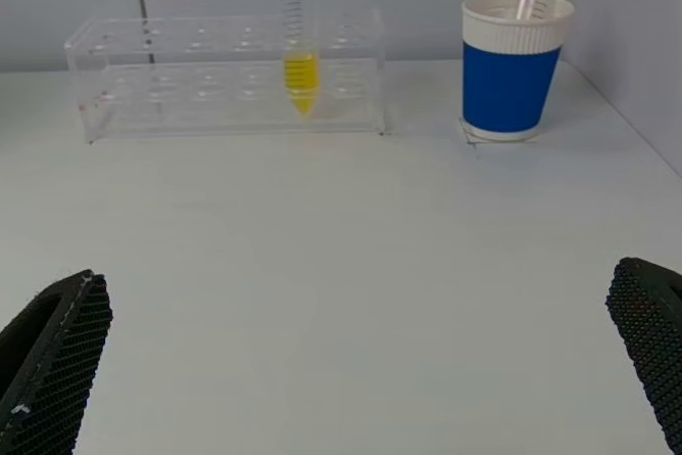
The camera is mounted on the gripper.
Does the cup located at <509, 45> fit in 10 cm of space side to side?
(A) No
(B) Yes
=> (B)
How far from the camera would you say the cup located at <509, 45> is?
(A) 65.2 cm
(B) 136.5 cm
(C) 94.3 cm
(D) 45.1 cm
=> (D)
